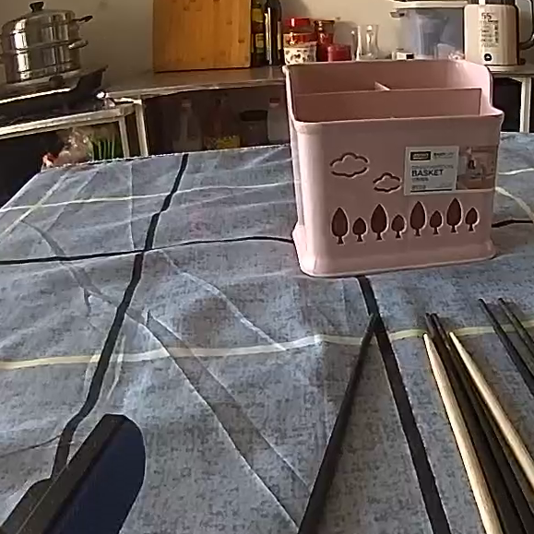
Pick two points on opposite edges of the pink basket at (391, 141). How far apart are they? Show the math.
Real size ~ 14.3 cm
Edge pixels: (294, 171), (497, 162)
Apparent size = sqrt((497 - 294)**2 + (171 - 162)**2) = 203 px
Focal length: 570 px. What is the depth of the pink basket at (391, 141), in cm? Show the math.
Distance = focal length * real size / apparent size = 570 * 14.3 / 203 = 40.2 cm
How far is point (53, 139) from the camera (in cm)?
139.0
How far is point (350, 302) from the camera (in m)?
0.36
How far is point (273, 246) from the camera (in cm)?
44.1
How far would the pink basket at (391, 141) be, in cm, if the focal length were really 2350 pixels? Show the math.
Distance = focal length * real size / apparent size = 2350 * 14.3 / 203 = 165.5 cm
